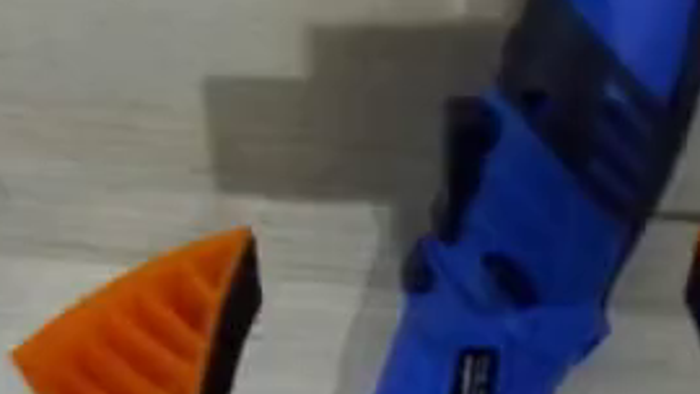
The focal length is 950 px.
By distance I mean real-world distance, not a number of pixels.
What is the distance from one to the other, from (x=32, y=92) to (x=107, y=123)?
0.066ft

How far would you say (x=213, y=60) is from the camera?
24.7cm

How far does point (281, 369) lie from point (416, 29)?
4.76 inches

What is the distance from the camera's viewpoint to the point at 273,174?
0.262 m

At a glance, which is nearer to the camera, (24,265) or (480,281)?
(480,281)

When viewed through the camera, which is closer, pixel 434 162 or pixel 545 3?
pixel 545 3

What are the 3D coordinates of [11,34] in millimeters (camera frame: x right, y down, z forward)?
(-84, -40, 250)

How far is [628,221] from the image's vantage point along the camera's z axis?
0.203 m

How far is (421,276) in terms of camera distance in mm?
222

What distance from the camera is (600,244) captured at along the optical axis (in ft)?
0.668

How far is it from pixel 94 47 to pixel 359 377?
0.127 m

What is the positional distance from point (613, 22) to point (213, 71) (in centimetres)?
10.7

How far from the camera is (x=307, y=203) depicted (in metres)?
0.266

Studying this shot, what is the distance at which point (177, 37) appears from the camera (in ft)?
0.804

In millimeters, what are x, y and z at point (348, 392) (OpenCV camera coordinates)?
(0, 63, 304)

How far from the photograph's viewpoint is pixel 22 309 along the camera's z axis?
0.296 meters

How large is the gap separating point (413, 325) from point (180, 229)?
0.276ft

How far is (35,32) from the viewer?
0.816 ft

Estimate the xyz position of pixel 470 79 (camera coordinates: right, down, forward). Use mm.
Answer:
(31, -30, 240)

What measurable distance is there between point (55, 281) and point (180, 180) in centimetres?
5.5
